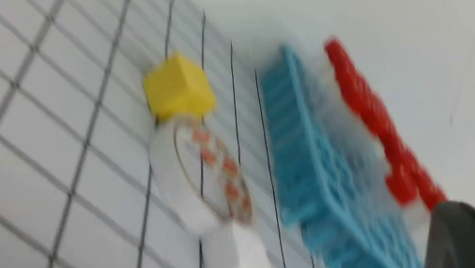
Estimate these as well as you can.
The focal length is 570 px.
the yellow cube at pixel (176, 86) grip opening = 47mm
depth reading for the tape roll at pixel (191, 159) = 414mm
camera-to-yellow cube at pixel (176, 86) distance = 400mm
